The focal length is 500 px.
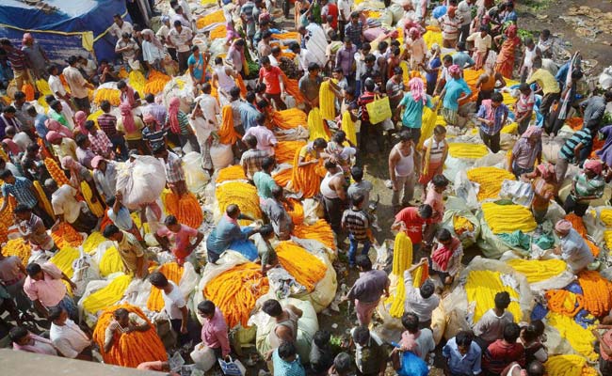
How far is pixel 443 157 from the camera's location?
748cm

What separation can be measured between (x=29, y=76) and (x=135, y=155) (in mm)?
5871

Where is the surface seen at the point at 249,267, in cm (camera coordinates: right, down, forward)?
(-72, 102, 641)

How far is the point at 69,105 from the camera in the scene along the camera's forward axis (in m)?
10.3

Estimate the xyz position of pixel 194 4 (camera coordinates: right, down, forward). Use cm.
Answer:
(-342, -565, 1535)

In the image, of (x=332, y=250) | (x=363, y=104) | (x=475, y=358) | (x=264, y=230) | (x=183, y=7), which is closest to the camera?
(x=475, y=358)

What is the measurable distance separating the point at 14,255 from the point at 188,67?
533 centimetres

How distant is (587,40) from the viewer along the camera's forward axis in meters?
13.1

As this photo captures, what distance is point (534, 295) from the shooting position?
6.33 meters

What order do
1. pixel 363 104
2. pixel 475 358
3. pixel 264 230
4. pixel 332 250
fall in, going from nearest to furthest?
pixel 475 358, pixel 264 230, pixel 332 250, pixel 363 104

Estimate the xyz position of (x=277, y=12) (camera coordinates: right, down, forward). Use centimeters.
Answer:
(-86, -523, 1491)

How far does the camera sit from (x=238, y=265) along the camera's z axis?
646 cm

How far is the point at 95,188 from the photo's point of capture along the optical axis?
7.62 metres

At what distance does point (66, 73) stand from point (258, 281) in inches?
262

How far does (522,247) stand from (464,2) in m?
6.68

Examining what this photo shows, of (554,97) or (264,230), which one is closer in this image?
(264,230)

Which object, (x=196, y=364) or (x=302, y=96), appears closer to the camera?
(x=196, y=364)

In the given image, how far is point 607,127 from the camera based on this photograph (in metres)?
7.98

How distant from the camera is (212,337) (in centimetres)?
537

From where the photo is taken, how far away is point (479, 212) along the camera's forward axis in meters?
7.47

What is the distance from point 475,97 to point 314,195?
4.16 meters

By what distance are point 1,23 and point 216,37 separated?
16.7 feet

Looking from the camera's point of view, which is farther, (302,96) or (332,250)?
(302,96)
